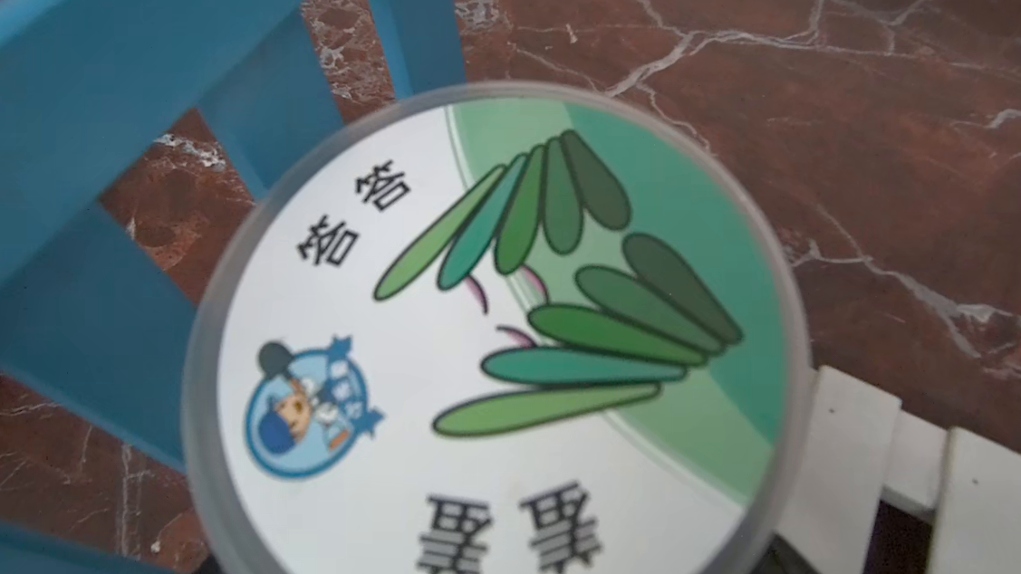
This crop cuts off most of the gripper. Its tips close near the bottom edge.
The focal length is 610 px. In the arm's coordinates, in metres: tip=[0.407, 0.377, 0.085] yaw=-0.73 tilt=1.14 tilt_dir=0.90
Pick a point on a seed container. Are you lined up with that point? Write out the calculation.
Seed container: pixel (495, 393)
Spot straight below the gripper: (504, 556)
Offset right in the picture ≈ 0.003 m
Offset up in the picture ≈ 0.010 m
Picture right, in the arm's axes = (cos(yaw), sin(yaw)) = (cos(-0.73), sin(-0.73)) = (0.745, -0.667)
Picture up, in the arm's axes = (-sin(yaw), cos(yaw)) = (0.667, 0.745)
Move = offset right · picture right + offset up · picture up = 0.003 · (0.745, -0.667) + 0.010 · (0.667, 0.745) = (0.009, 0.005) m
Target = tip + move = (0.407, 0.377) + (0.009, 0.005) = (0.416, 0.382) m
Length of the move = √(0.009² + 0.005²) = 0.010 m
Lined up (within 0.02 m)? 0.010 < 0.02, so yes
